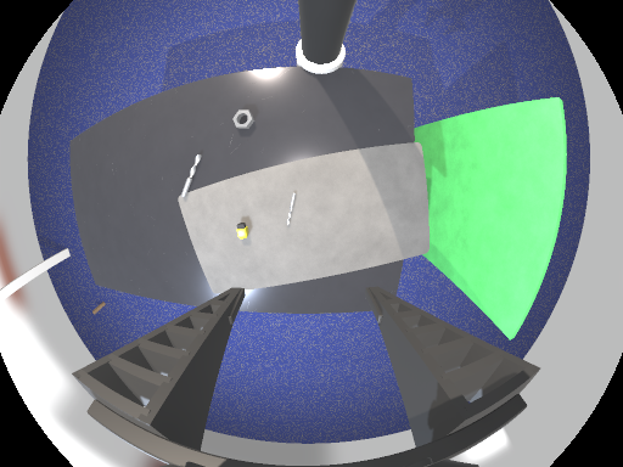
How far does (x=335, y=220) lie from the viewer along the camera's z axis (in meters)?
0.388

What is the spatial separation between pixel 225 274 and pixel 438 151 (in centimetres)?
79.1

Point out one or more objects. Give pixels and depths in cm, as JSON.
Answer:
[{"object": "nut", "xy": [239, 117], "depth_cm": 31.7}, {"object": "plug", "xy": [242, 230], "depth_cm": 37.3}]

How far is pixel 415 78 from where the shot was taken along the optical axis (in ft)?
2.902

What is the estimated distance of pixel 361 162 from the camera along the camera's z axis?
354 mm

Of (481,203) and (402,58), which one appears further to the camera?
(402,58)

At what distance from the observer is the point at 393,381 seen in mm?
1712

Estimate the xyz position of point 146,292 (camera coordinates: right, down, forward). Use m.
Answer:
(-0.473, 0.169, 0.447)

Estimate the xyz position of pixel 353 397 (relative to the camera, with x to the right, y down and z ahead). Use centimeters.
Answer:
(47.1, 183.6, 178.8)

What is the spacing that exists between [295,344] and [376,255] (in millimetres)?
1366

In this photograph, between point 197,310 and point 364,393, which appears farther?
point 364,393

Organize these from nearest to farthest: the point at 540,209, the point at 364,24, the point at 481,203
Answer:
the point at 540,209
the point at 481,203
the point at 364,24

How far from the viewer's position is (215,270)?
0.420m

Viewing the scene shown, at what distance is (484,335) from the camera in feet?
5.202

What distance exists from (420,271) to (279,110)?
1.339 metres

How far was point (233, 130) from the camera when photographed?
0.332 m

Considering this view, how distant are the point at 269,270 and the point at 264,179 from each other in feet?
0.606

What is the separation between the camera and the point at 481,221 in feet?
1.447
